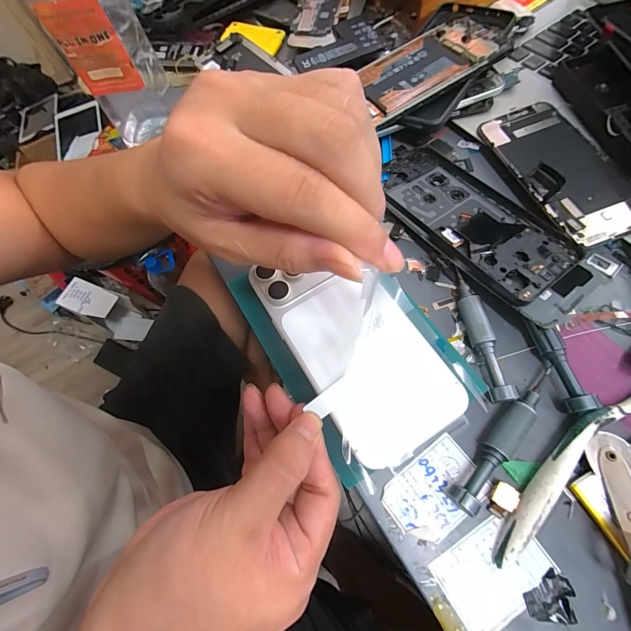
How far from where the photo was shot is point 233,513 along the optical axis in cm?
15.0

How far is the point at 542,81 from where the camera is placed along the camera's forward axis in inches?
11.82

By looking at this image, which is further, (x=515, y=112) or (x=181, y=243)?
(x=181, y=243)

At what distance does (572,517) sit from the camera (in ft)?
0.602

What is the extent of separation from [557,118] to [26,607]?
0.509 m

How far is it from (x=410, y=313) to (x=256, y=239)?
0.390 feet

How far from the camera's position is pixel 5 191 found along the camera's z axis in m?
0.275

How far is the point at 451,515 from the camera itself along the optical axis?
18.9cm

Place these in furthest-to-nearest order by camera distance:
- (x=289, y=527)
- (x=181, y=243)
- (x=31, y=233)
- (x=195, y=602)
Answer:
1. (x=181, y=243)
2. (x=31, y=233)
3. (x=289, y=527)
4. (x=195, y=602)

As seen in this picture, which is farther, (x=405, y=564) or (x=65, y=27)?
(x=65, y=27)

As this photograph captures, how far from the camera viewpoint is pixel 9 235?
0.264 m

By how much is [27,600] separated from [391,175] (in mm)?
377

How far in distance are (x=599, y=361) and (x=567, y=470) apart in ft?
0.273

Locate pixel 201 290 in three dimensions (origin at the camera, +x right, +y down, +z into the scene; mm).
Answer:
(-187, -41, 524)

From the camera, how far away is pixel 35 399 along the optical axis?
227mm

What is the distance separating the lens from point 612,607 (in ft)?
0.546

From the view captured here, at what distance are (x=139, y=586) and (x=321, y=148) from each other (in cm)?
20.1

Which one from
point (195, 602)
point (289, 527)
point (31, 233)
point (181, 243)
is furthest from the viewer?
point (181, 243)

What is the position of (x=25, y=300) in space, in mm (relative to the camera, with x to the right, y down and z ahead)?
(-1016, -54, 1119)

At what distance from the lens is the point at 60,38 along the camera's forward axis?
0.231 meters

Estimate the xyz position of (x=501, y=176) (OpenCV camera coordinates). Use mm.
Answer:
(161, -120, 276)

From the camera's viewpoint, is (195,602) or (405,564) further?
(405,564)

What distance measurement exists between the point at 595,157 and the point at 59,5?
0.412 m
